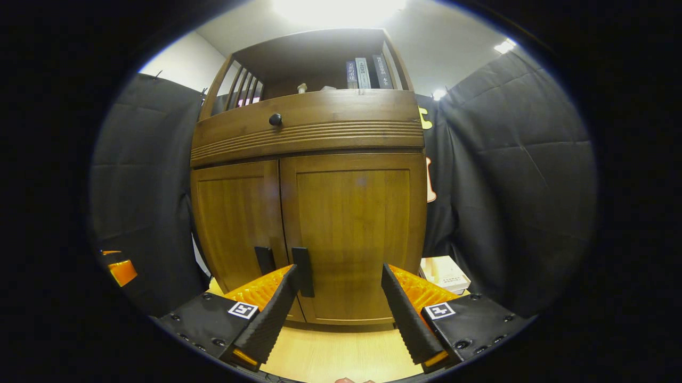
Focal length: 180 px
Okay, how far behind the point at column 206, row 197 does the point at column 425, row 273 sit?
Approximately 291 mm.
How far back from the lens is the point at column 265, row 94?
Approximately 651 mm.
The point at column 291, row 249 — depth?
Approximately 304 mm.
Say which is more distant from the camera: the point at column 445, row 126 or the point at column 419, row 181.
The point at column 445, row 126.
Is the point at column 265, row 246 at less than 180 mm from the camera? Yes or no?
No.
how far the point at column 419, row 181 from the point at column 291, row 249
Approximately 282 mm.
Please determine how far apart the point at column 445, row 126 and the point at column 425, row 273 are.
Approximately 1135 mm.
